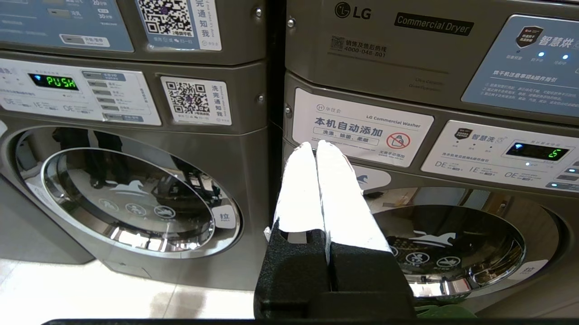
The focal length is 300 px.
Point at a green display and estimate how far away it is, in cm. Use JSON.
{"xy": [51, 81], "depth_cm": 45.0}
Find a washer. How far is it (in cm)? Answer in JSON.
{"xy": [143, 176], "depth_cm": 65.5}
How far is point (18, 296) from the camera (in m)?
1.11
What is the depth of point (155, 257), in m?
0.95
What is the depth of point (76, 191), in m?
0.73
